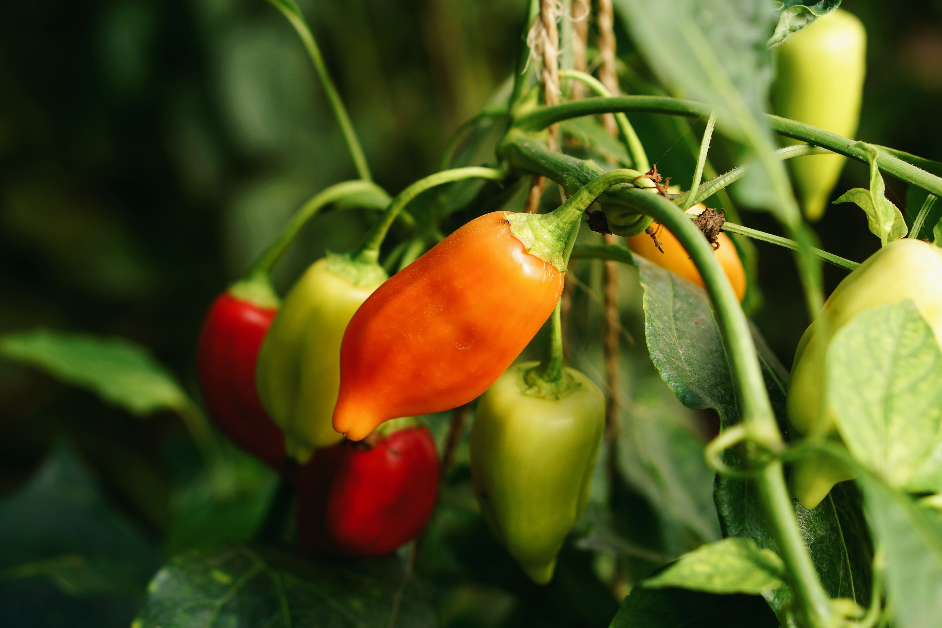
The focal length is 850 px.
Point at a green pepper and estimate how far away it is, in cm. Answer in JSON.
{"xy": [535, 462], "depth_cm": 30.3}
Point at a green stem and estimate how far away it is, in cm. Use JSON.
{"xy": [405, 198], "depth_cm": 30.7}
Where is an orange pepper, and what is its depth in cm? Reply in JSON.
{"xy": [443, 327], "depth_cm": 26.7}
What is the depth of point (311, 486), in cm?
38.0
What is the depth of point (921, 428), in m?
0.218
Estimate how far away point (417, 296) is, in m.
0.268
